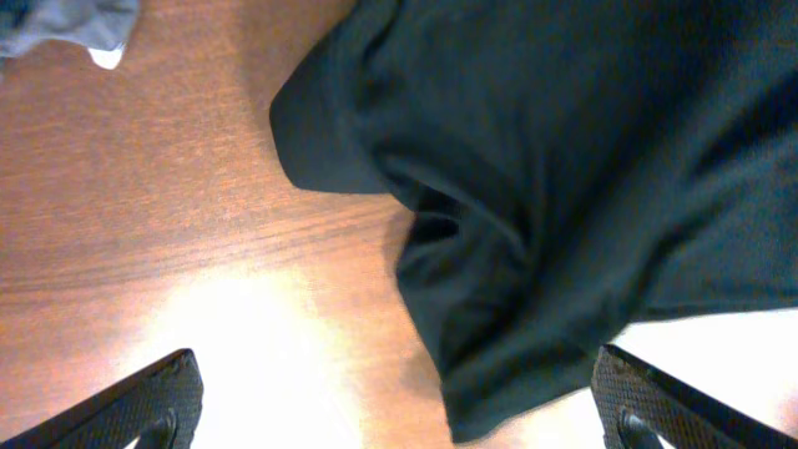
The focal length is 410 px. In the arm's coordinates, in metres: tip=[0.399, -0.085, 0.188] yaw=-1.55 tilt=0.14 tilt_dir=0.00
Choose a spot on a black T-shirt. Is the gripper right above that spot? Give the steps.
Black T-shirt: pixel (575, 126)
Spot straight below the gripper: (398, 186)
Offset right in the picture ~ 0.120 m
Offset up in the picture ~ 0.042 m
Picture right, in the arm's axes = (cos(yaw), sin(yaw)) = (cos(-1.55), sin(-1.55)) = (0.021, -1.000)
Picture up, in the arm's axes = (-sin(yaw), cos(yaw)) = (1.000, 0.021)
Move = offset right * picture right + offset up * picture up = 0.120 * (0.021, -1.000) + 0.042 * (1.000, 0.021) = (0.045, -0.119) m
New position = tip + move = (0.399, -0.085) + (0.045, -0.119) = (0.444, -0.204) m
Distance to move = sqrt(0.045**2 + (-0.119)**2) = 0.127 m
Lined up (within 0.02 m)? 0.127 >= 0.02, so no
